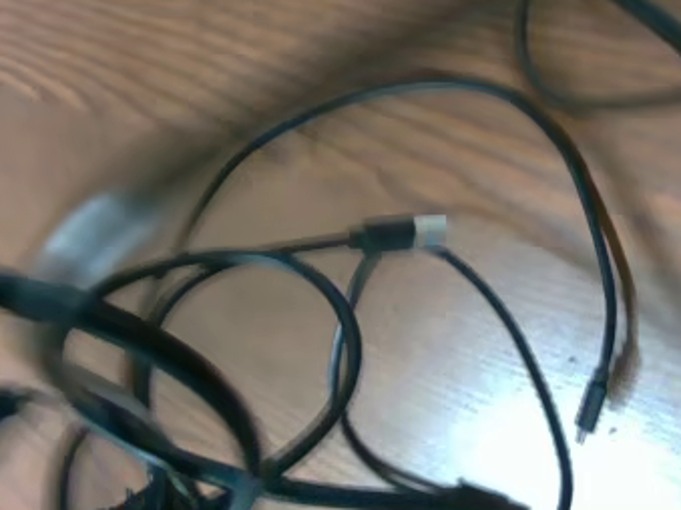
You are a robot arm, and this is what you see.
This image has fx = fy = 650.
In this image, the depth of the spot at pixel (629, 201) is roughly 0.26 m.
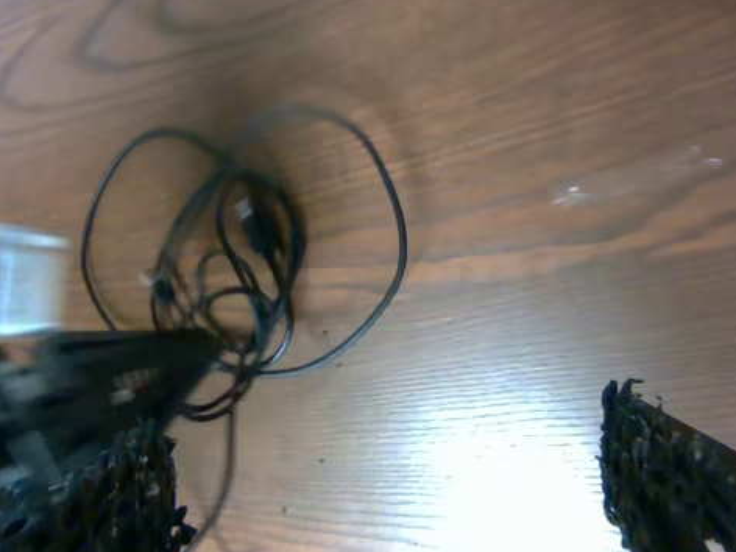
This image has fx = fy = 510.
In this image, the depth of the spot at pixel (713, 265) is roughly 0.26 m.
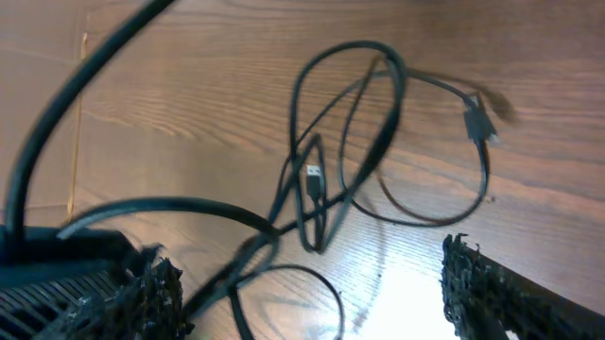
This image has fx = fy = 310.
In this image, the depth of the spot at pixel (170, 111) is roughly 0.58 m.
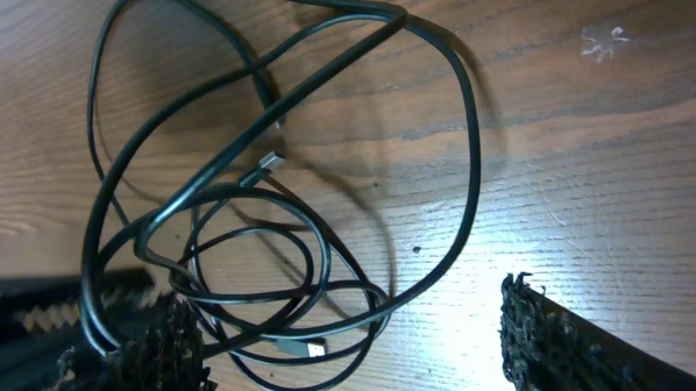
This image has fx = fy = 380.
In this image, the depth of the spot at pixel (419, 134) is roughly 0.20 m.
